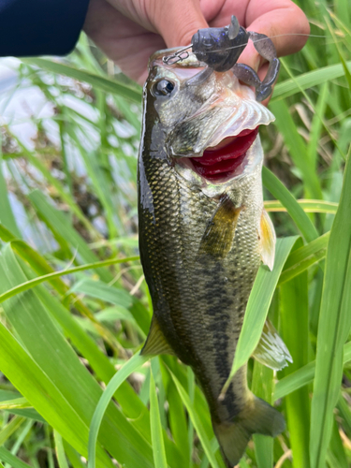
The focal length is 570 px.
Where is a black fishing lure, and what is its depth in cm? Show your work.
Pixel: (228, 54)
Edge pixels: (164, 57), (279, 66)
Apparent size = √((279 − 164)² + (66 − 57)²) = 115 px
Actual size ≈ 6.1 cm
Distance = focal length × actual size / apparent size = 570 × 6.1 / 115 = 30.2 cm
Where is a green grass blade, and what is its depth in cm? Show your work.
Pixel: (259, 307)
Edge pixels: (224, 391), (285, 238)
Apparent size = √((285 − 224)² + (391 − 238)²) = 165 px
Actual size ≈ 8.3 cm
Distance = focal length × actual size / apparent size = 570 × 8.3 / 165 = 28.7 cm
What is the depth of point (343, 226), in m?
0.266
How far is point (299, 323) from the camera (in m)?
0.340
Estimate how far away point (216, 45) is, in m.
0.292
